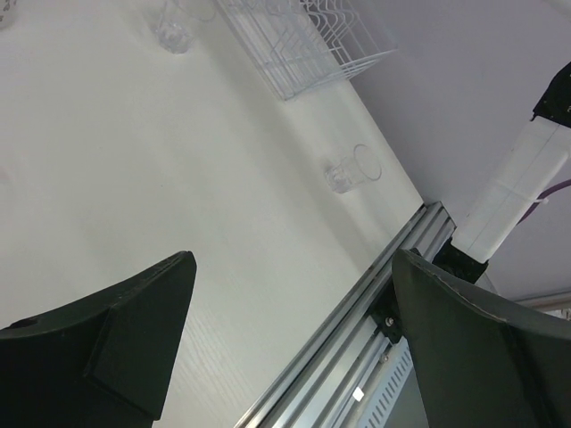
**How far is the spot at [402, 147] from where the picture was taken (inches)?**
31.8 inches.

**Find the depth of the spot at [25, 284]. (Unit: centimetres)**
28.0 centimetres.

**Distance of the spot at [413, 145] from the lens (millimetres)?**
791 millimetres.

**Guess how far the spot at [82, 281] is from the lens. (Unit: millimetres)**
306 millimetres.

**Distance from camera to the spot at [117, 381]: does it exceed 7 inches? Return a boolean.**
False

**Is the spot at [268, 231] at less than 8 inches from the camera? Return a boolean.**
False

